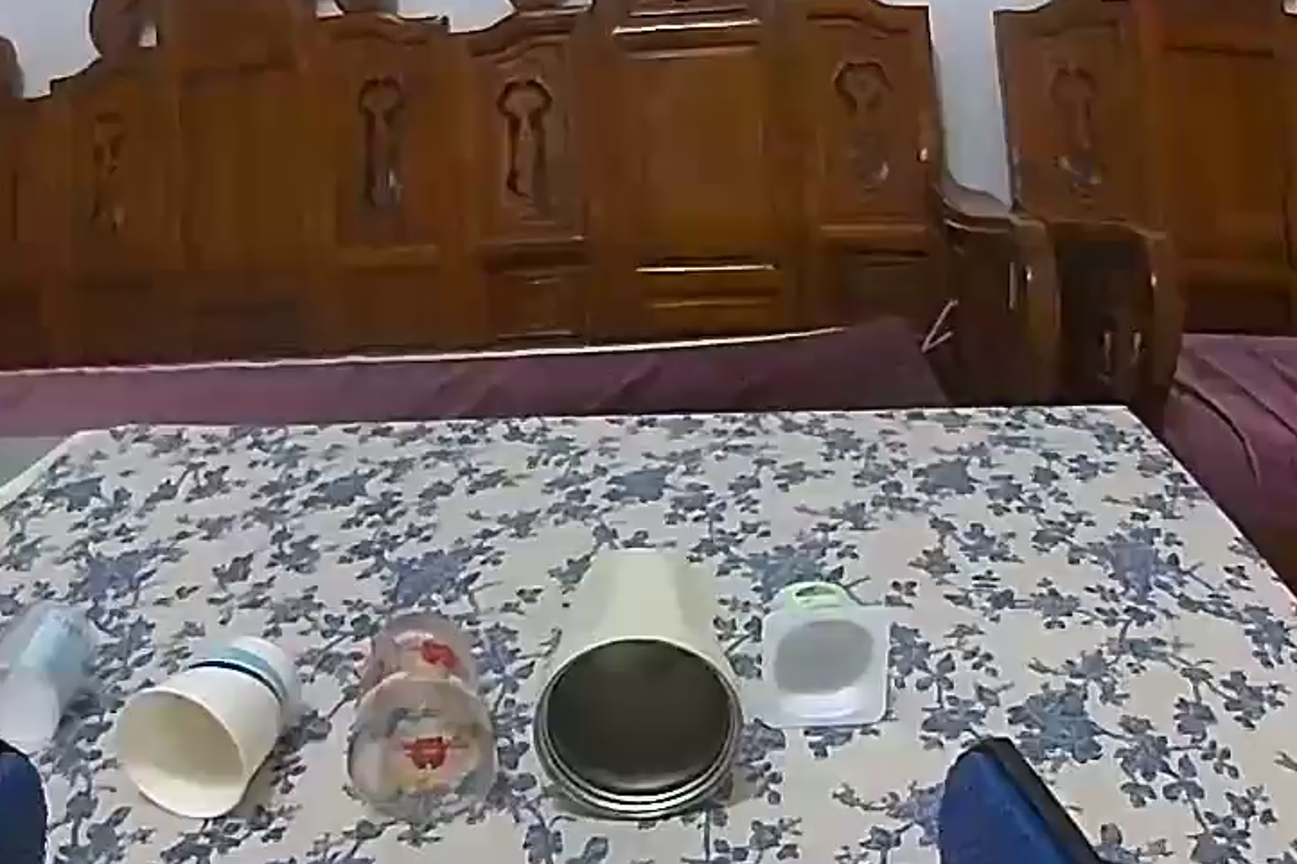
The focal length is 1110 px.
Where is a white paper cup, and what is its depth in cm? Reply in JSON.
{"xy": [203, 730], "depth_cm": 48.7}
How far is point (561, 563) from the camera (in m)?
0.718
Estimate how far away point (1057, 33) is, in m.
1.375
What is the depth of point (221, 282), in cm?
172.1
